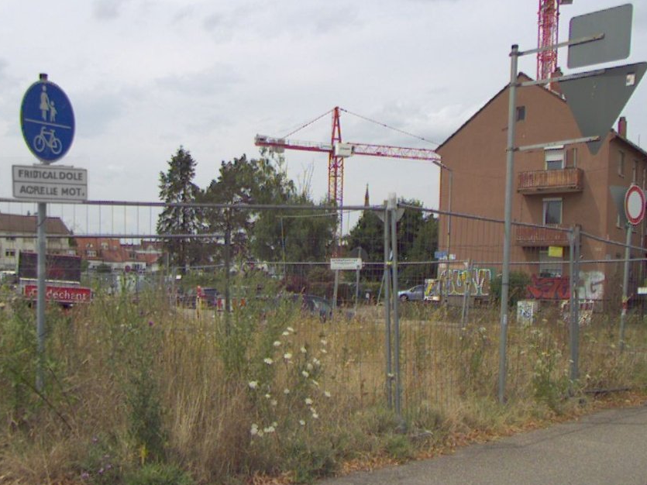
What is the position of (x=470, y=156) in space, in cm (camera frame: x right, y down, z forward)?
(835, -478, 4649)

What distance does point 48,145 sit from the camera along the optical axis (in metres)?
5.96

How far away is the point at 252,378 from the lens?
5.98m

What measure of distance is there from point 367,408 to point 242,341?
4.04 ft

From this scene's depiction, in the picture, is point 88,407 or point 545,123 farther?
point 545,123

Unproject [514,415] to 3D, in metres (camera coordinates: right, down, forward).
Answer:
(1.81, 1.60, 7.58)

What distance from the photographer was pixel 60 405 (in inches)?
199

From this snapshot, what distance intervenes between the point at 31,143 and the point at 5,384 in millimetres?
1796

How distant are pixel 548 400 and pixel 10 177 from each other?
5.81 meters

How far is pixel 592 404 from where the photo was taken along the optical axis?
28.7 ft

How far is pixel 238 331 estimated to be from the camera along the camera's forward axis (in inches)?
242

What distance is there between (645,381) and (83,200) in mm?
7685

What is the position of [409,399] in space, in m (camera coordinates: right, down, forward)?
(0.79, 1.42, 7.28)

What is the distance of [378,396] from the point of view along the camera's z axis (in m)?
6.51

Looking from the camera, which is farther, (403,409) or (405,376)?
(405,376)

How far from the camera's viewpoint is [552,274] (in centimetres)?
4364

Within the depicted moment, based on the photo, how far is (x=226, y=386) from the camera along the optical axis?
19.5 feet

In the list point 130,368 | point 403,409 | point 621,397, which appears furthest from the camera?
point 621,397

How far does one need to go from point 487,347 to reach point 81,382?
15.2 ft

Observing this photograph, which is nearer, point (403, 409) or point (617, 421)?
point (403, 409)

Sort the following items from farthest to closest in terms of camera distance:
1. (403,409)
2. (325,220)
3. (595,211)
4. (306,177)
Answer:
(306,177), (325,220), (595,211), (403,409)

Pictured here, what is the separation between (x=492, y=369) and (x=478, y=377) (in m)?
0.17

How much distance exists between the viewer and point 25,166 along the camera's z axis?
5.58 meters
